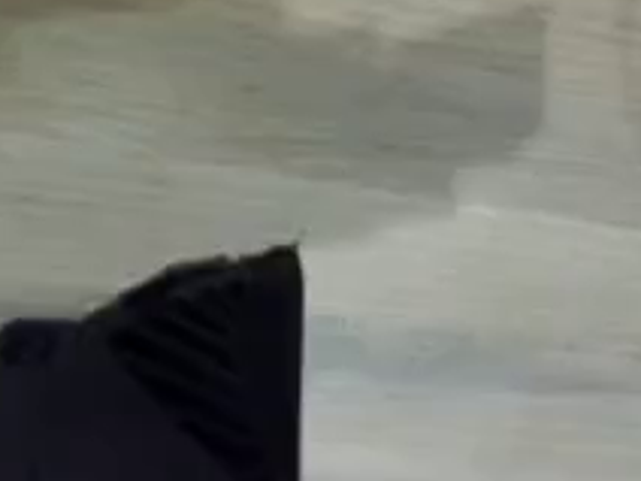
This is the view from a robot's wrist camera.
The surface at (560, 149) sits 0.372 m from the camera.
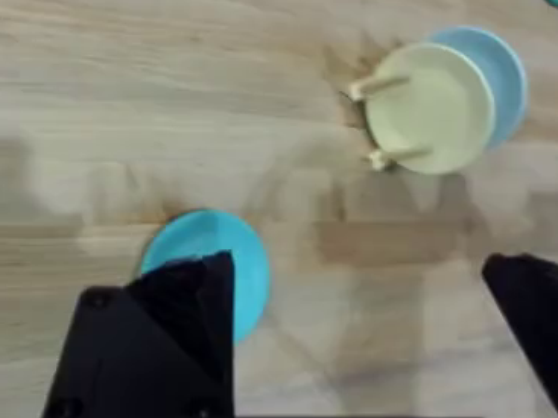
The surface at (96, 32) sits 0.395 m from the camera.
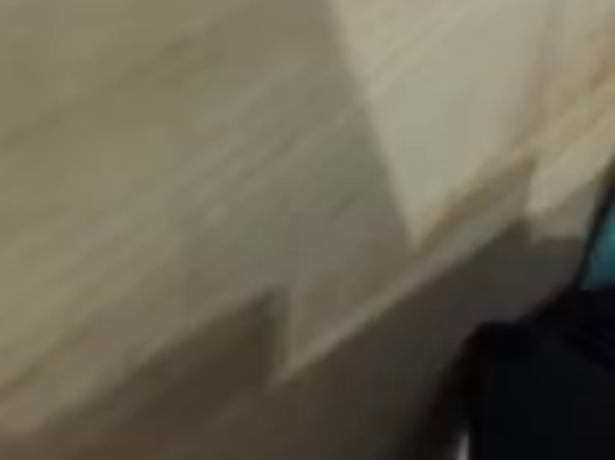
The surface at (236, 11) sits 0.074 m from the camera.
